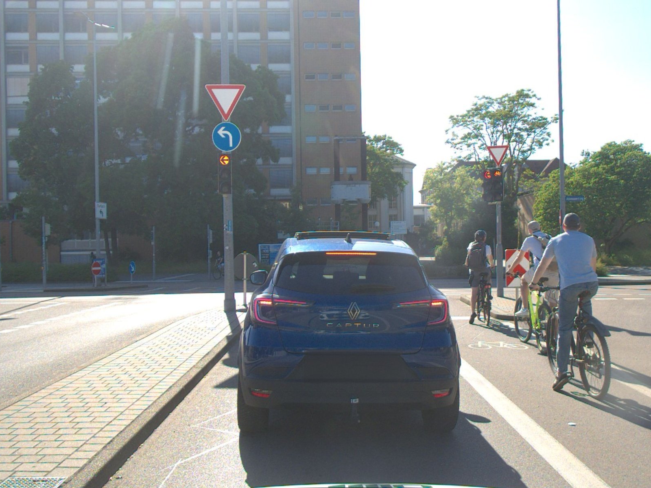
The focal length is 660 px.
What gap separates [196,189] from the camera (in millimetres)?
52467

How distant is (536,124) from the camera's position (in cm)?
6598

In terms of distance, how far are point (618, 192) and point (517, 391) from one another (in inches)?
1496

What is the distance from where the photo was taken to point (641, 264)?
4334 centimetres

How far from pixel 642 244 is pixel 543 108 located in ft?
61.9

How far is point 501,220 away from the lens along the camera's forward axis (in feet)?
126

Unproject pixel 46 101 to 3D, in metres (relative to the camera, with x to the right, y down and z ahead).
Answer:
(-21.26, -10.33, 50.73)

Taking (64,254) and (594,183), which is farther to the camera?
(64,254)

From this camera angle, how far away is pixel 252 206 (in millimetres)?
64063

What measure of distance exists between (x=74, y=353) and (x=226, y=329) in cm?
237

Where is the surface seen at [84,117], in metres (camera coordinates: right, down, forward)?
(-18.15, -9.08, 49.97)

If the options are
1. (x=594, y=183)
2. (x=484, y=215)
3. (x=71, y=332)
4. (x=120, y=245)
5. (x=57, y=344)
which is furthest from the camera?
(x=120, y=245)

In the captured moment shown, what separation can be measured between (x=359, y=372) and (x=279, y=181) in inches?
2974

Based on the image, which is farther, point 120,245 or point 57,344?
point 120,245

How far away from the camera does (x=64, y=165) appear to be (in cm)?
4956

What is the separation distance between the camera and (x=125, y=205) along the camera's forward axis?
48693mm

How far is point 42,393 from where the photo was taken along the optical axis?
6.23 meters

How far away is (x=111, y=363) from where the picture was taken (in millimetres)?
7944

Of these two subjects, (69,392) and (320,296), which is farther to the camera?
(69,392)

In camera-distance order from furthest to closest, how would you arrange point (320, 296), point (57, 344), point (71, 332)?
1. point (71, 332)
2. point (57, 344)
3. point (320, 296)

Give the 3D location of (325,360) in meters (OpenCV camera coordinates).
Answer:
(0.00, 0.84, 4.99)

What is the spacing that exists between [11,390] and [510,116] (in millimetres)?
62589

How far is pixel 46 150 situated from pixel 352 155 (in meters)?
38.1
